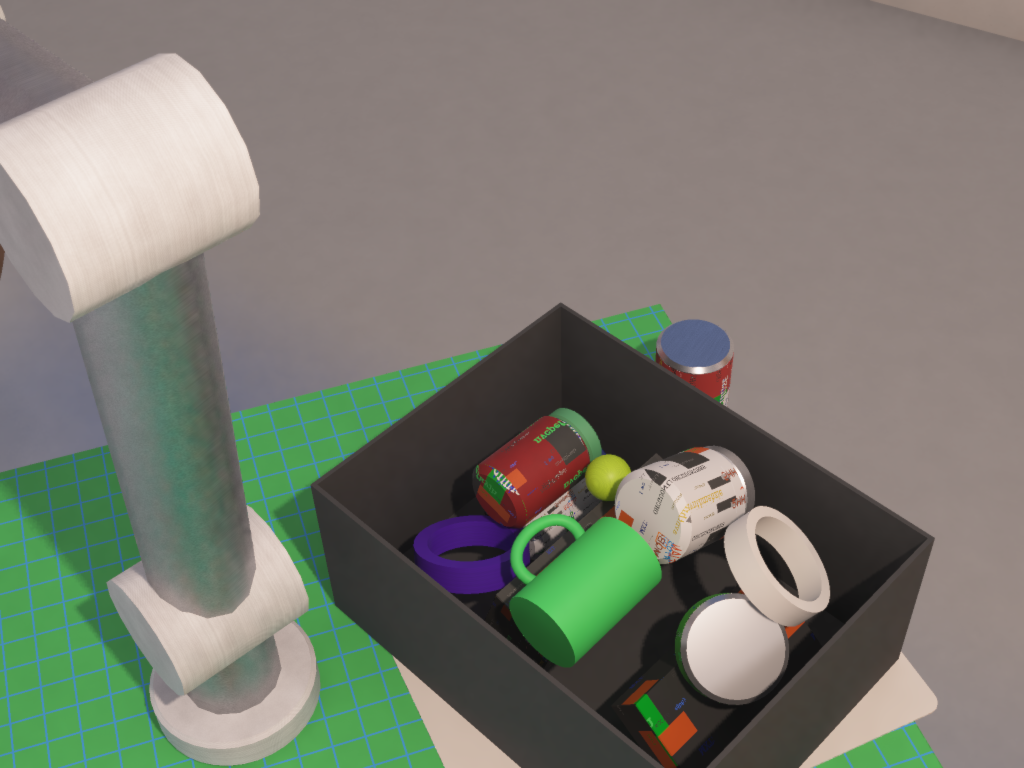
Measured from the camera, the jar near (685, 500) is 44 inches away.
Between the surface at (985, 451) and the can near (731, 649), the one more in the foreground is the can near (731, 649).
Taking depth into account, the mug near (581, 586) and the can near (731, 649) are 5 inches apart.
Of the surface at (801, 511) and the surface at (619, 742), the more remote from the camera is the surface at (801, 511).
